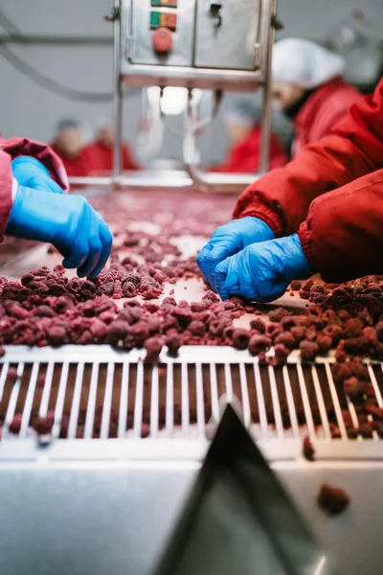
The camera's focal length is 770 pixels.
### Quick one: depth of the white hairnet at pixel (304, 63)?
(a) 5ft (b) 8ft (c) 16ft (d) 29ft
(b) 8ft

### Along the viewing direction, how far away is the red protective jacket at pixel (323, 112)?
(a) 4ft (b) 16ft (c) 8ft (d) 2ft
(c) 8ft

